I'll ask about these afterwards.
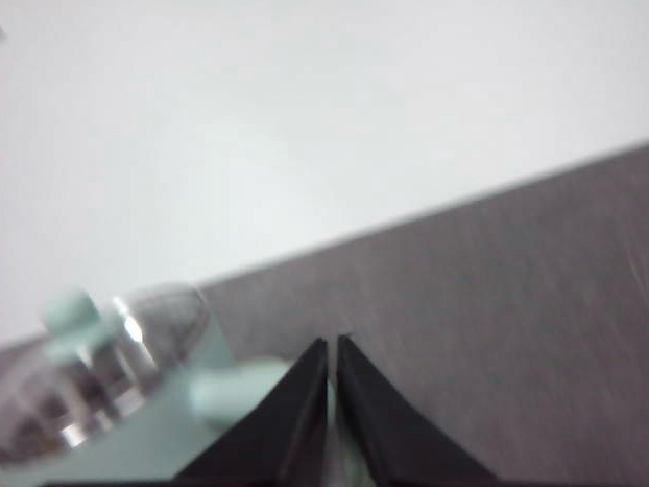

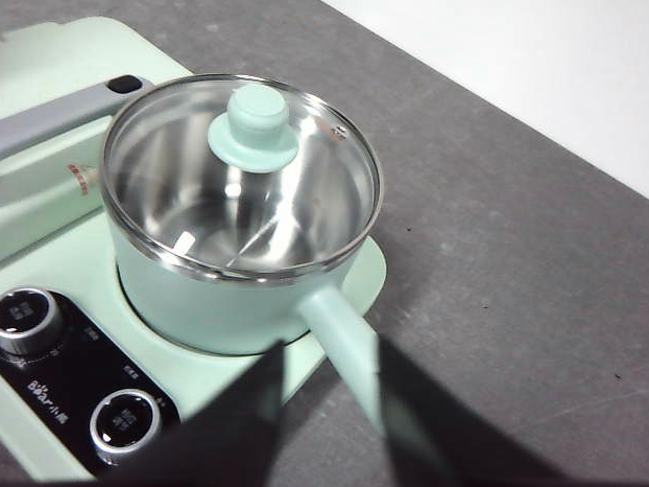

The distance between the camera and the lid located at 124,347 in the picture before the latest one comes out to 32.9 centimetres.
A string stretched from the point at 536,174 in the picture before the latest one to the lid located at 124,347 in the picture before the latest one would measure 61.6 centimetres.
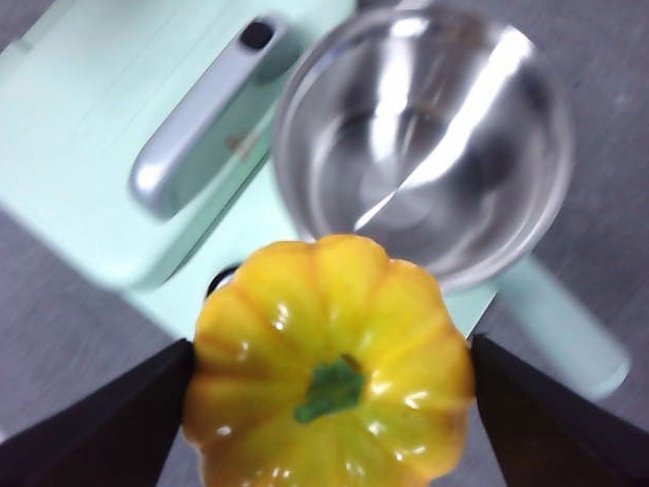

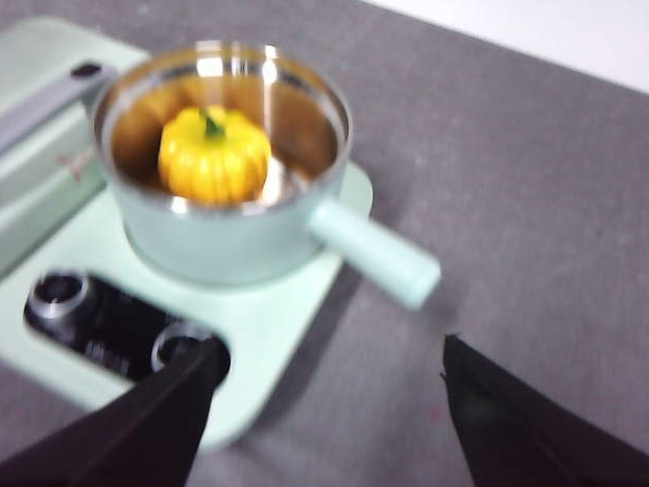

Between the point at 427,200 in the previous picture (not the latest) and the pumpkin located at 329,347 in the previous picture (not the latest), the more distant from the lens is the point at 427,200 in the previous picture (not the latest).
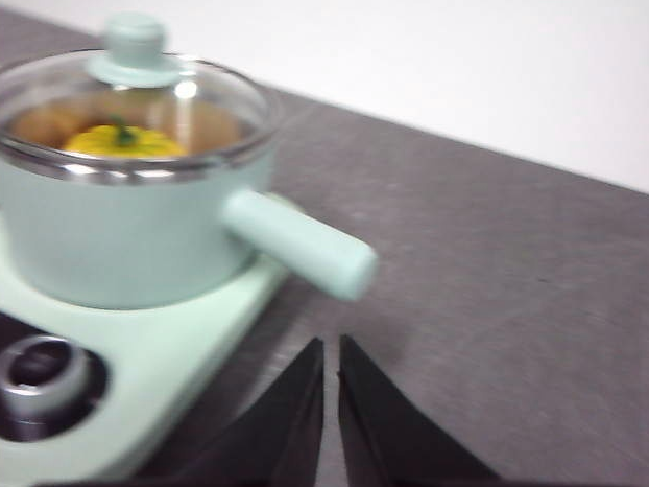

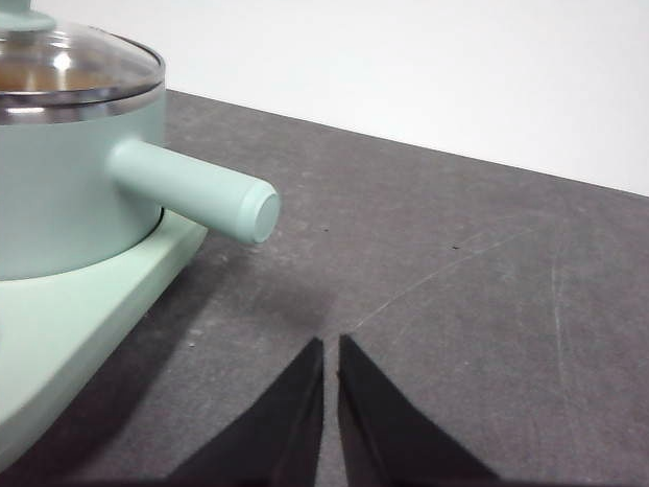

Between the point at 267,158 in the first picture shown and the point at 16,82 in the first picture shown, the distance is 41.7 centimetres.
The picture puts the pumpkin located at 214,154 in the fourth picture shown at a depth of 32.4 centimetres.
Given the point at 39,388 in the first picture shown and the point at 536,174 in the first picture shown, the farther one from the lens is the point at 536,174 in the first picture shown.
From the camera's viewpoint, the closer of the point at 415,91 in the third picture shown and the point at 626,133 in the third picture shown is the point at 415,91 in the third picture shown.
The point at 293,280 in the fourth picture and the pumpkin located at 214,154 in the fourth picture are 10.3 centimetres apart.
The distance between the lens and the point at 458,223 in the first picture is 66.4 centimetres.
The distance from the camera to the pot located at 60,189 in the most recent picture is 22.3 centimetres.
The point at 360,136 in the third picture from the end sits 50.9 centimetres from the camera.
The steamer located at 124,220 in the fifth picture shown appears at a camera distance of 22.7 centimetres.
